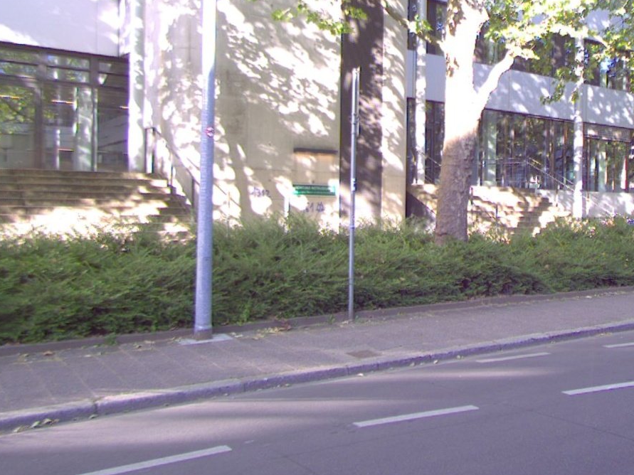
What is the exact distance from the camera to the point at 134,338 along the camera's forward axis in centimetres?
821

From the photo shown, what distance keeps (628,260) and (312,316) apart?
24.0 feet

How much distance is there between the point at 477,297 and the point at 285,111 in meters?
8.87

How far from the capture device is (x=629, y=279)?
1271 centimetres

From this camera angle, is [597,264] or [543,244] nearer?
[597,264]

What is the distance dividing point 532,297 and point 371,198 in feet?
28.0

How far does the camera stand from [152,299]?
849cm

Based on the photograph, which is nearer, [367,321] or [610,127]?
[367,321]

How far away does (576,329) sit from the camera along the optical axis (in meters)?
8.92

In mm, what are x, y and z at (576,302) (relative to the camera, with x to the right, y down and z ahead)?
(4104, 1016, 10796)

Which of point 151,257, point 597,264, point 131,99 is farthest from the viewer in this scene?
point 131,99

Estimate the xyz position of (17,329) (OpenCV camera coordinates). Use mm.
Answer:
(-2942, 877, 7815)

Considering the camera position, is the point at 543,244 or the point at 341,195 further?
the point at 341,195

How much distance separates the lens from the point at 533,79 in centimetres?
2868

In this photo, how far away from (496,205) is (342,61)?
619cm

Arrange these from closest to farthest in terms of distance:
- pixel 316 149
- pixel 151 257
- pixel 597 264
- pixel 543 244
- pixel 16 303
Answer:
pixel 16 303 < pixel 151 257 < pixel 597 264 < pixel 543 244 < pixel 316 149

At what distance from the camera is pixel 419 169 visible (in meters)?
21.2

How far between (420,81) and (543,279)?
10940 millimetres

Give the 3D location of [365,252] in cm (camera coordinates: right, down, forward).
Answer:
(73, 22, 1053)

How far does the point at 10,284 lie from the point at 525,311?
6.47 metres

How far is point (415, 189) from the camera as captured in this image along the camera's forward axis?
68.2ft

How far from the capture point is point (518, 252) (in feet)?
42.8

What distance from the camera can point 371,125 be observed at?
19.2 meters
